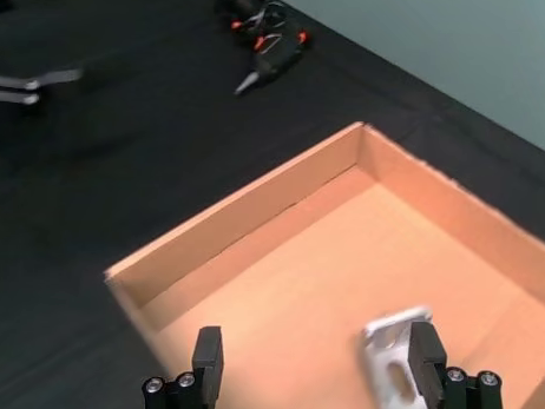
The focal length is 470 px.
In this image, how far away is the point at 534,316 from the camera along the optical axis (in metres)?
0.28

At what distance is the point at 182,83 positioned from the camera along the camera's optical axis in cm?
43.9

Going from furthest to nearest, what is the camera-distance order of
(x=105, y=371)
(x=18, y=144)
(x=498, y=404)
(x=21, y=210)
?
(x=18, y=144), (x=21, y=210), (x=105, y=371), (x=498, y=404)

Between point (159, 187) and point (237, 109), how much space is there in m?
0.11

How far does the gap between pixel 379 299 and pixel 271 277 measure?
6.7 cm

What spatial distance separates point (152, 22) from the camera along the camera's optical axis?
20.26 inches

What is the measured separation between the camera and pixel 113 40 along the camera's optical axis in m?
0.49

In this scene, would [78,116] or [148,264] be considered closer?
[148,264]

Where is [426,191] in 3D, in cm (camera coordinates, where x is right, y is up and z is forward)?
(10.6, 0.9, 31.6)

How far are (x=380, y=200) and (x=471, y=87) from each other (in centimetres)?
49.3

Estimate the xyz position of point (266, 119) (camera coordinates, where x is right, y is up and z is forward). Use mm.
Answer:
(-6, 75, 404)

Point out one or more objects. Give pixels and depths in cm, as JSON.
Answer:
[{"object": "angle iron", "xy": [398, 365], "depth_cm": 25.5}, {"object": "box floor", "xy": [294, 284], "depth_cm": 29.2}]

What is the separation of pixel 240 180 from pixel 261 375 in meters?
0.15

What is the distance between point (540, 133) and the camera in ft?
2.20

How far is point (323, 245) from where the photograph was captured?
31.2 cm

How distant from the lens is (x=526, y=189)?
34.8 cm

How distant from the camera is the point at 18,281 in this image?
0.971 feet

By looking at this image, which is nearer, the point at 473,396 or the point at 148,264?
the point at 473,396
